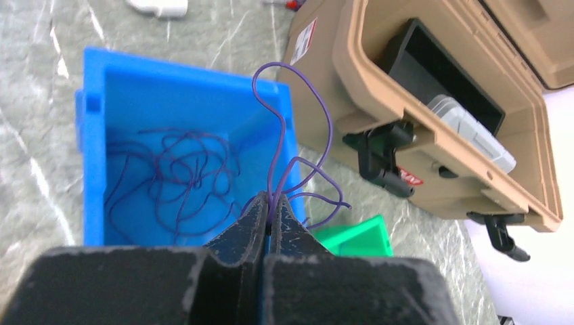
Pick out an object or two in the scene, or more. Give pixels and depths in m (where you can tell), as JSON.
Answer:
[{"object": "blue bin", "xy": [92, 135], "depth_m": 0.167}, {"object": "thin purple cable", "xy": [272, 183]}]

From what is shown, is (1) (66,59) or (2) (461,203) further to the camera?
(2) (461,203)

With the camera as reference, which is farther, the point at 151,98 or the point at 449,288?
the point at 449,288

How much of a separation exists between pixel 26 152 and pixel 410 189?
12.91 inches

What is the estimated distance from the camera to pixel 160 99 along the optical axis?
0.764 ft

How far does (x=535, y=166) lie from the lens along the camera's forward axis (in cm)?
45.9

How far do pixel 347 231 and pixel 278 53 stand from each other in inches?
10.25

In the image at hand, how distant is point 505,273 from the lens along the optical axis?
2.019ft

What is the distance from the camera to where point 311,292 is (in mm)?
31

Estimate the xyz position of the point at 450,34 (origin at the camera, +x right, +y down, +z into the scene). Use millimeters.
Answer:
(232, -183, 409)

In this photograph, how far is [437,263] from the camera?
20.63 inches

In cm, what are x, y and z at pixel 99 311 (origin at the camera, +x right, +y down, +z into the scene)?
(-1.9, 1.5, 3.0)

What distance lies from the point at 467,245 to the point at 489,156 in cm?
26.6

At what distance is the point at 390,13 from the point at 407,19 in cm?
2.6

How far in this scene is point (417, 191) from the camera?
0.45 m

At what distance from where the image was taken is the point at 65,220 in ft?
0.79

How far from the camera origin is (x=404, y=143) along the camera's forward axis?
0.916 feet

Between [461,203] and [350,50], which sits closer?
[350,50]
